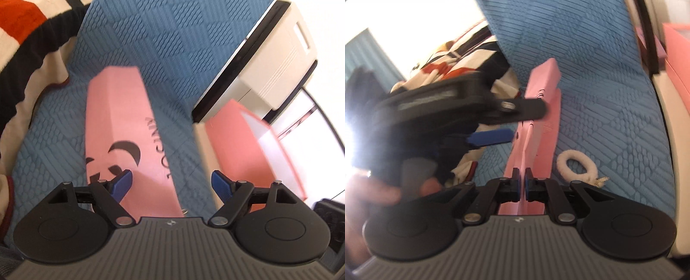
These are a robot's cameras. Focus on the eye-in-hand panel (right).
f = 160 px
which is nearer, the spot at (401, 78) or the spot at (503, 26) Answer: the spot at (503, 26)
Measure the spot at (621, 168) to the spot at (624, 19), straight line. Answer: 29 cm
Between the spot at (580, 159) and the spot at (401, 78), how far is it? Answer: 273 cm
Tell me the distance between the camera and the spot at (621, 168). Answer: 19 cm
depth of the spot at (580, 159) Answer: 21 cm
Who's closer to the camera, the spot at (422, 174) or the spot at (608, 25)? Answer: the spot at (422, 174)
